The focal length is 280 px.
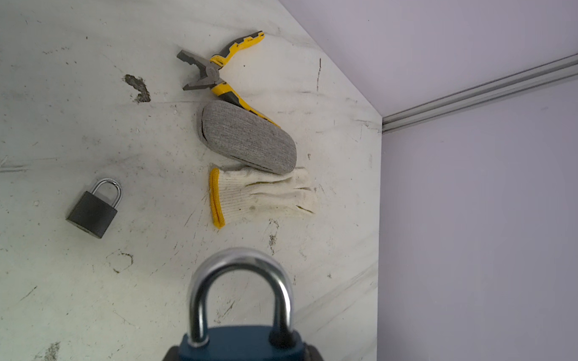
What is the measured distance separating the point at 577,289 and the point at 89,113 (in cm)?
73.5

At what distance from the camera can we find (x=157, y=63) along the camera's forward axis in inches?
12.30

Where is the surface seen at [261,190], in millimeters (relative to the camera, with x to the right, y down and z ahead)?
(-40, 14, 391)

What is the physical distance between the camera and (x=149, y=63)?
0.304 meters

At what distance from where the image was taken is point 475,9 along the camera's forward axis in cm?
55.0

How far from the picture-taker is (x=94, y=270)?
229 millimetres

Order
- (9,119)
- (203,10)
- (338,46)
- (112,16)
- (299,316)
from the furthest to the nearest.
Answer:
(338,46)
(299,316)
(203,10)
(112,16)
(9,119)

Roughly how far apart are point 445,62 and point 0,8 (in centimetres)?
70.7

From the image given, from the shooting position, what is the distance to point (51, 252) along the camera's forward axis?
206 millimetres

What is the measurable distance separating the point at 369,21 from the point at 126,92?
467mm

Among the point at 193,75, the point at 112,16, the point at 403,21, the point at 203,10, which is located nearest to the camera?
the point at 112,16

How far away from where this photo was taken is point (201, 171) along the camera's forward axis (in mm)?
335

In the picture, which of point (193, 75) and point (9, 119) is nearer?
point (9, 119)

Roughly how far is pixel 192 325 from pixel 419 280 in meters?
0.685

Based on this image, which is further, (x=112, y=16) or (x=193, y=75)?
(x=193, y=75)

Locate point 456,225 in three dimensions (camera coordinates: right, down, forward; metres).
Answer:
(0.345, 0.093, 0.662)

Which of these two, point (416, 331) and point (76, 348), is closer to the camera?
point (76, 348)

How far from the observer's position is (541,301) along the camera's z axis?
0.544 meters

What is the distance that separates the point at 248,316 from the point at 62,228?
0.780 ft

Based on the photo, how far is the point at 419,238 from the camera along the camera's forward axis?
0.697m

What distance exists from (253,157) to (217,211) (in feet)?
0.263

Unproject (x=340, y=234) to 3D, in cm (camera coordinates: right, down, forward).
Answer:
(9.3, 9.9, 56.1)

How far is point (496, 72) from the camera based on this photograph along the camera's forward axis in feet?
2.198
